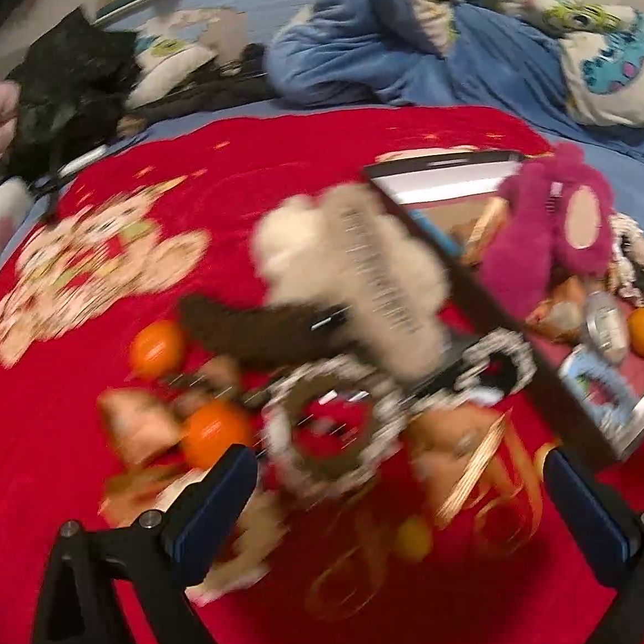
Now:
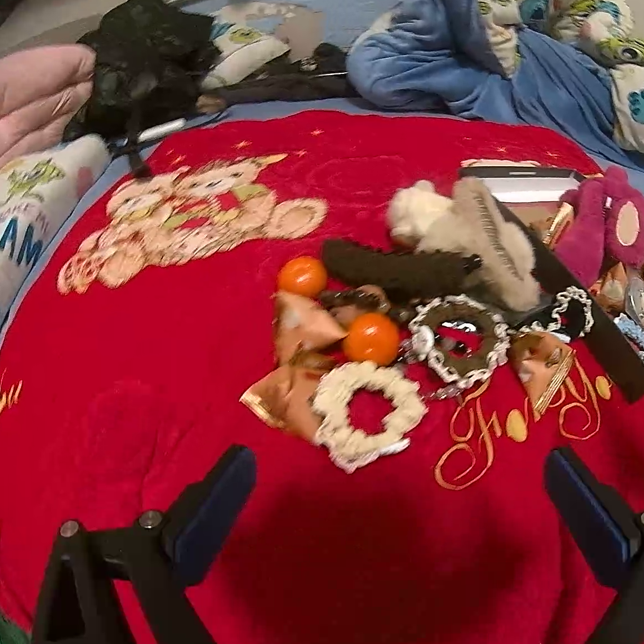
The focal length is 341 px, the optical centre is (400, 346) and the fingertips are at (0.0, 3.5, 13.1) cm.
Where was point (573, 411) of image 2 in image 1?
[497, 511]
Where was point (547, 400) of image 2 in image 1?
[459, 499]
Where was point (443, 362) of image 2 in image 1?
[303, 465]
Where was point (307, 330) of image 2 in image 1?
[133, 440]
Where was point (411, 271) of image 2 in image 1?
[259, 337]
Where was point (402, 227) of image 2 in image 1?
[263, 267]
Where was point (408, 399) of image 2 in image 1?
[258, 519]
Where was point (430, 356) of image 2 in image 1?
[287, 457]
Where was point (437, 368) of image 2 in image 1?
[296, 473]
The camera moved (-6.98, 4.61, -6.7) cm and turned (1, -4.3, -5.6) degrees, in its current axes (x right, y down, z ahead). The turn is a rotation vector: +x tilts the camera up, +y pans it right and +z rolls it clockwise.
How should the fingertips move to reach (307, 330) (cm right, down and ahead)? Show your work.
Same point in image 1: (133, 440)
Lens distortion: too large to triangulate
Estimated depth: about 21.0 cm
Right of the camera: about -5.9 cm
Down from the camera: about -1.0 cm
From the fingertips = (right, down, depth) - fingertips = (-5.9, -1.0, 21.0) - (0.0, 3.5, 13.1) = (-5.9, -4.5, 7.9) cm
Would the fingertips close on that exact spot? no
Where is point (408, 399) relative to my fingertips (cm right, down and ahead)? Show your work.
Same point in image 1: (258, 519)
Lens distortion: too large to triangulate
Estimated depth: about 20.3 cm
Right of the camera = (x - centre x) * depth / focal length = (408 - 400) * 20.3 / 341 = 0.5 cm
Down from the camera = (y - centre y) * depth / focal length = (399 - 346) * 20.3 / 341 = 3.2 cm
From the fingertips = (right, down, depth) - fingertips = (0.5, 3.2, 20.3) - (0.0, 3.5, 13.1) = (0.5, -0.3, 7.2) cm
Would the fingertips close on that exact spot? no
